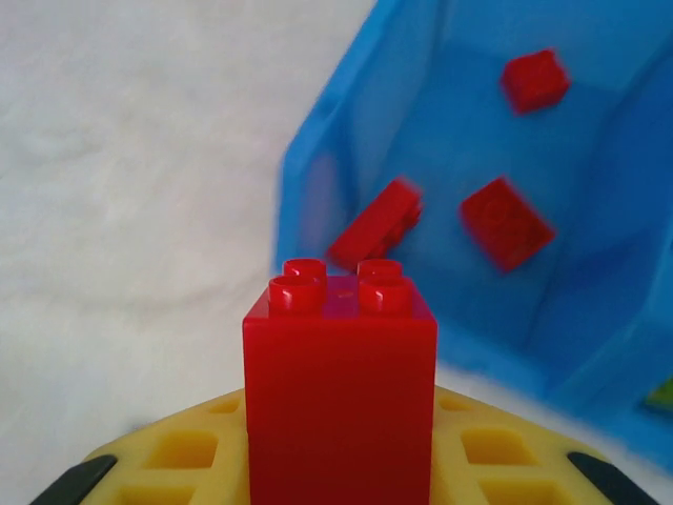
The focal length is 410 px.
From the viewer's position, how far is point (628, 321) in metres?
0.143

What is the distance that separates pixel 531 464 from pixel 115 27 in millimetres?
426

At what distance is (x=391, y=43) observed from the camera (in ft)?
0.658

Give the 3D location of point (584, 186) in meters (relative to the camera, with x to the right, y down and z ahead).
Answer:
(0.160, -0.043, 0.260)

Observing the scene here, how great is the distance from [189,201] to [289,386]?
254mm

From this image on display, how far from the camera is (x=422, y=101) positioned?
295 millimetres

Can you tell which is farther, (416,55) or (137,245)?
(137,245)

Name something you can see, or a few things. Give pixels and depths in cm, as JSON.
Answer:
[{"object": "tray", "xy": [317, 179], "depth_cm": 18.4}, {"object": "red brick", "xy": [339, 384], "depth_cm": 6.3}]

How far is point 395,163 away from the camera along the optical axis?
0.925 feet

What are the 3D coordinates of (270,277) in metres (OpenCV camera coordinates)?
(-0.040, 0.015, 0.270)

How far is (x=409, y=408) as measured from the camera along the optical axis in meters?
0.064

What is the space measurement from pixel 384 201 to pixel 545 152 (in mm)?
123

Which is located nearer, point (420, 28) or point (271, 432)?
point (271, 432)

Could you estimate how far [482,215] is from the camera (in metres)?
0.243

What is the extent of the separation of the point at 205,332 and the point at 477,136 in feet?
0.735

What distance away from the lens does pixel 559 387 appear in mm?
171

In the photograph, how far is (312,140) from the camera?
0.554 feet

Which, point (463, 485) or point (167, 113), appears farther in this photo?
point (167, 113)
